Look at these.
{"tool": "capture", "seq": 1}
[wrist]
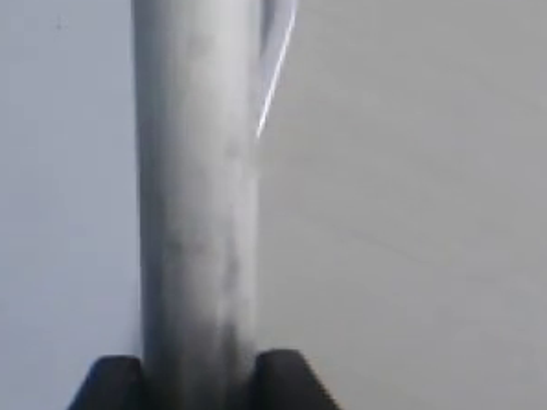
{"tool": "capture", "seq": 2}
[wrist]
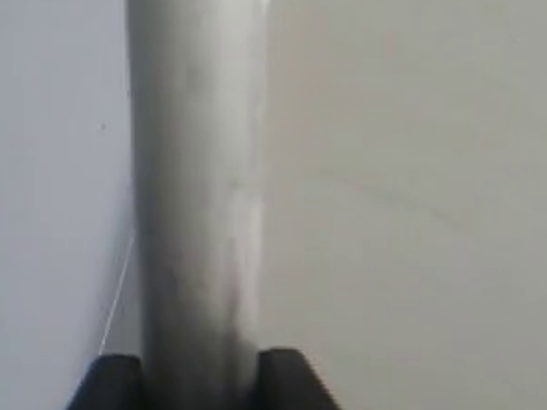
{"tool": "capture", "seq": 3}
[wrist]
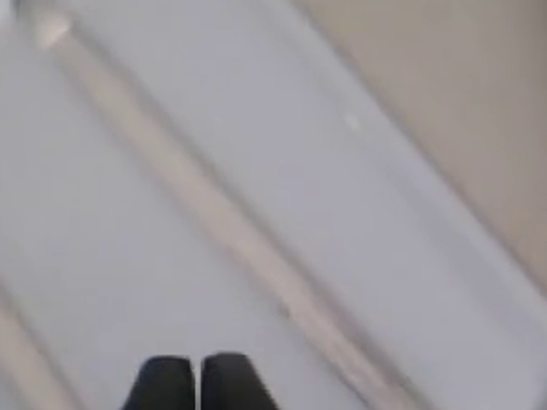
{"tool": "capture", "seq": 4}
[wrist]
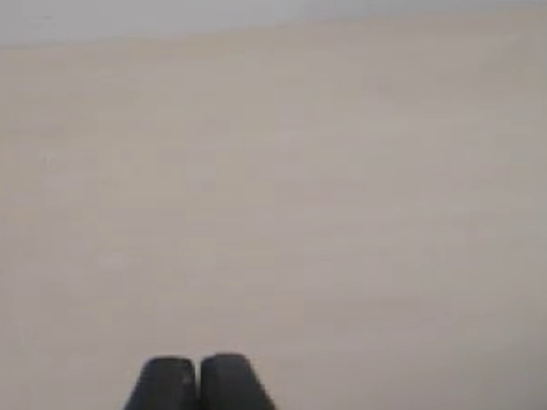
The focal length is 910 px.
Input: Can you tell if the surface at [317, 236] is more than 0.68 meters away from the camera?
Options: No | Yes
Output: No
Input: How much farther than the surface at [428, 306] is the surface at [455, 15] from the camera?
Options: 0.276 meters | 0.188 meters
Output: 0.276 meters
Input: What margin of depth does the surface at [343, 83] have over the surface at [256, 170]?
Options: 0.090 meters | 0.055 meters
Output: 0.090 meters
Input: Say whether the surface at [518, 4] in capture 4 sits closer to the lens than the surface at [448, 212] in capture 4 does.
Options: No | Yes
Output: No
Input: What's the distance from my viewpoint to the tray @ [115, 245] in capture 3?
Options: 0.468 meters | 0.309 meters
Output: 0.309 meters
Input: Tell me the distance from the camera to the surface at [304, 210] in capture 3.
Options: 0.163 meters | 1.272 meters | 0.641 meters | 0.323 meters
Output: 0.323 meters
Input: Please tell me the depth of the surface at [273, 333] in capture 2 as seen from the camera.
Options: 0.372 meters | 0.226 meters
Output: 0.226 meters
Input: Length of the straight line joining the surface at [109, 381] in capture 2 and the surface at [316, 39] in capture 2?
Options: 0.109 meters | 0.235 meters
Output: 0.109 meters
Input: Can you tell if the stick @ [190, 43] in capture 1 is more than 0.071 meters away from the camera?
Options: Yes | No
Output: Yes
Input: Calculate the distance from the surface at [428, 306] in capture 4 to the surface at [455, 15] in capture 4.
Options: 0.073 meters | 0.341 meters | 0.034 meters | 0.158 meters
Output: 0.341 meters
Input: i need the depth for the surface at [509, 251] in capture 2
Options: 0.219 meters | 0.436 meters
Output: 0.219 meters
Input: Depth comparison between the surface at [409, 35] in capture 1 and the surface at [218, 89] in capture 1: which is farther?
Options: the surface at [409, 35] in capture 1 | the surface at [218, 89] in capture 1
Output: the surface at [409, 35] in capture 1
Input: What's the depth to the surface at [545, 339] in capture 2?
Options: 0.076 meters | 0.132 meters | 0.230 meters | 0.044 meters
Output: 0.230 meters
